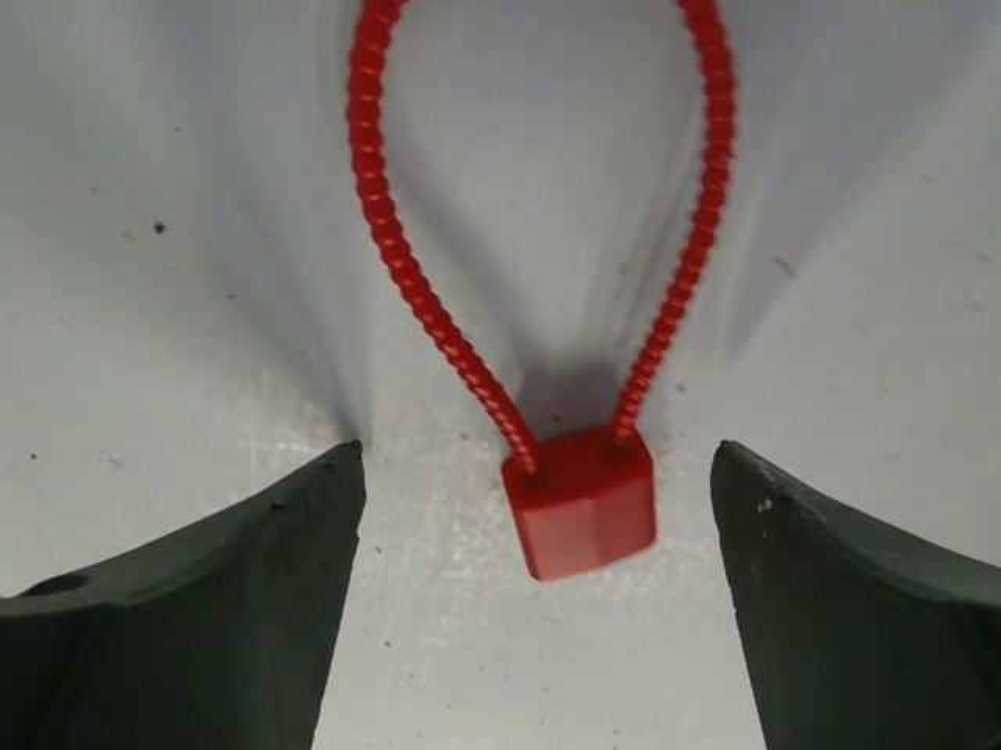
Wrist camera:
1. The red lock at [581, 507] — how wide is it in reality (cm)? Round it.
~3 centimetres.
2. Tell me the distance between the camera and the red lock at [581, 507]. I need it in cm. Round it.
~15 centimetres.
